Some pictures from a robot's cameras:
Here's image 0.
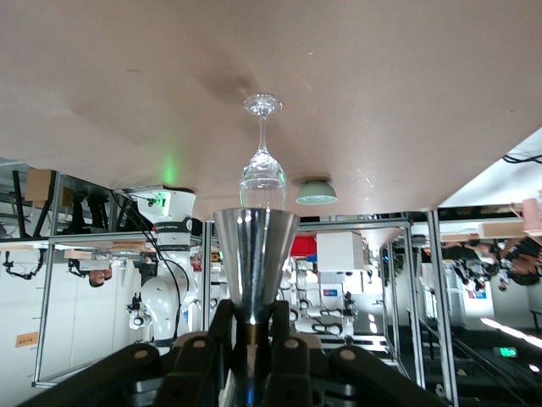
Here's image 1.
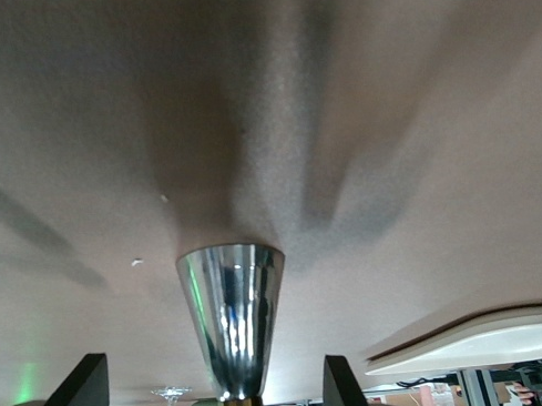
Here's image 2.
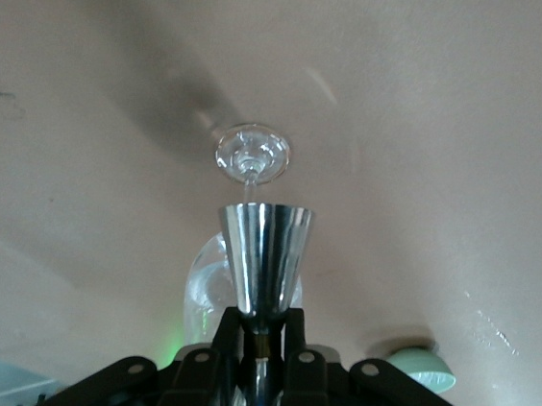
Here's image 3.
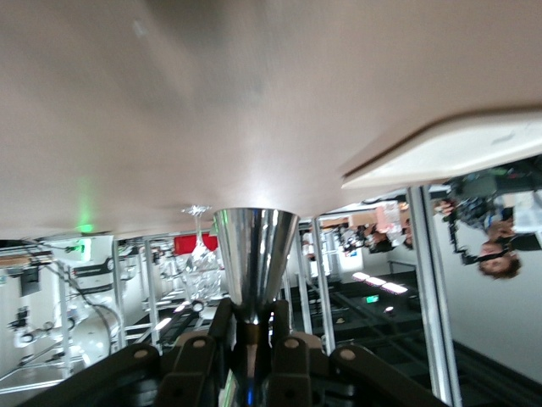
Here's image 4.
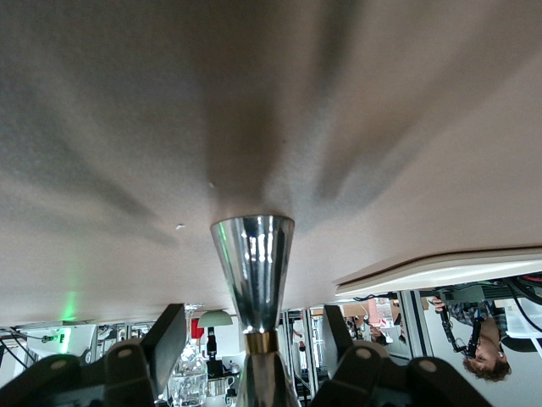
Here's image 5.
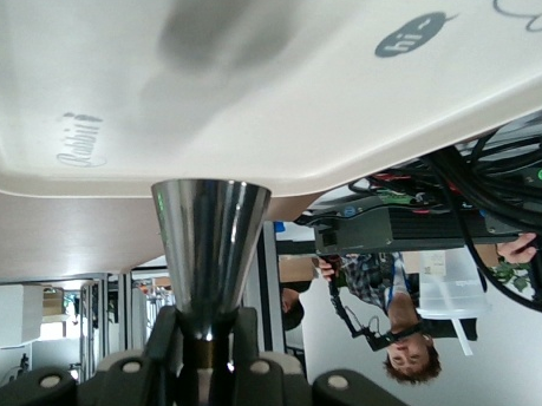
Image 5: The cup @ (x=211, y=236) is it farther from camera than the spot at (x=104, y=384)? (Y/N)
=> Y
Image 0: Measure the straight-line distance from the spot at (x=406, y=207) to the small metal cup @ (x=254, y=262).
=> approx 1.565 metres
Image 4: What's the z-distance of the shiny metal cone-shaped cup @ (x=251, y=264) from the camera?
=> The depth is 0.142 metres.
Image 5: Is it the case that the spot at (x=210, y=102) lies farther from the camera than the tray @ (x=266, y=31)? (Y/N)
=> Y
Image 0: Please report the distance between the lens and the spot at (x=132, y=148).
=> About 0.753 metres.
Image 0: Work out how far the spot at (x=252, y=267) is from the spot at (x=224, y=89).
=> The distance is about 0.440 metres.
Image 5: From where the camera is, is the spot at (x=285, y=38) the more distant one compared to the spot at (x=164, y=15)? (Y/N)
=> Y
